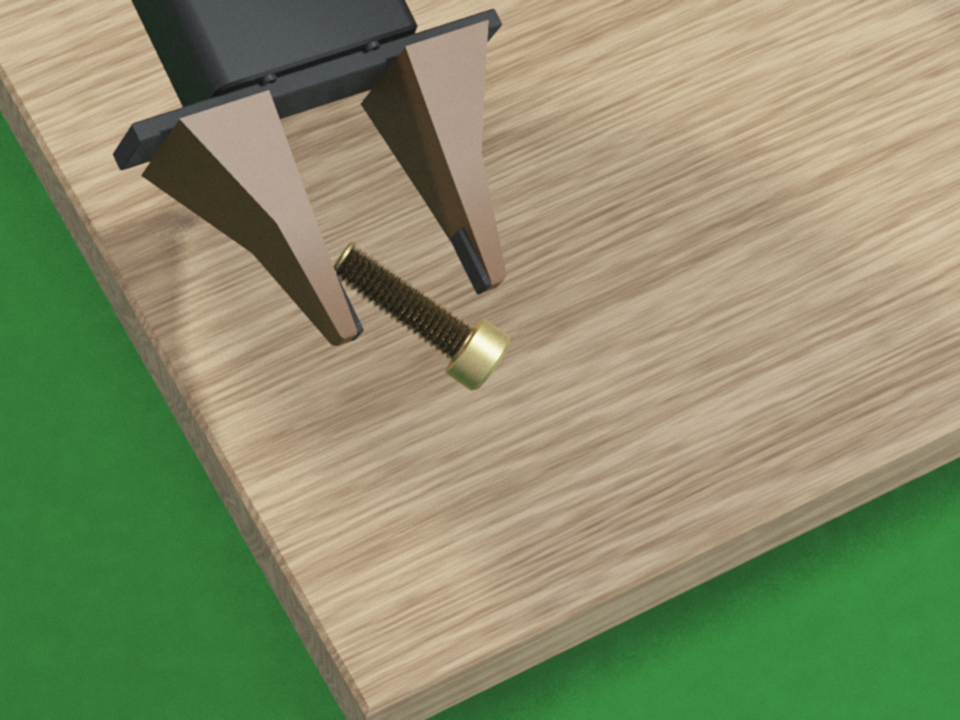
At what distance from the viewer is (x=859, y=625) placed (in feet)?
6.33

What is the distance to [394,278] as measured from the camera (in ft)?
3.00

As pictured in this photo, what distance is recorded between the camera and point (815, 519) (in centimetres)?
106.2

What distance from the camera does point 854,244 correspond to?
3.571ft

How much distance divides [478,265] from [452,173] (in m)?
0.03

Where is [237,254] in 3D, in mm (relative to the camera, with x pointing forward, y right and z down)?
(1072, -79, -34)

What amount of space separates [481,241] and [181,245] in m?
0.17

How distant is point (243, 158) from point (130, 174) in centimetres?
19.2

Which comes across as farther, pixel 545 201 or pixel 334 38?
pixel 545 201

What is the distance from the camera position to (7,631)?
6.222 ft

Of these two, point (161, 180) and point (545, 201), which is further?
point (545, 201)

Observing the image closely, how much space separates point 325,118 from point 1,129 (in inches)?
39.04

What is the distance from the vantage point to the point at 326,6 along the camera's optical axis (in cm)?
92.7

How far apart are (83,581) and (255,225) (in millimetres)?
1033

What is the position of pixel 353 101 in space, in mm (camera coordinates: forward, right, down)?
(1103, -42, -86)

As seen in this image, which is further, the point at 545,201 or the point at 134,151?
the point at 545,201

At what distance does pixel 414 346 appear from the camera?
3.478 feet

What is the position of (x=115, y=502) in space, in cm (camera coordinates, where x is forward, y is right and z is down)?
(194.0, -21.3, 8.3)

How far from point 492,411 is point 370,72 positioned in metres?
0.16

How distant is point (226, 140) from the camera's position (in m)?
0.90

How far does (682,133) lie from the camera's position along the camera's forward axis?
1.10 meters
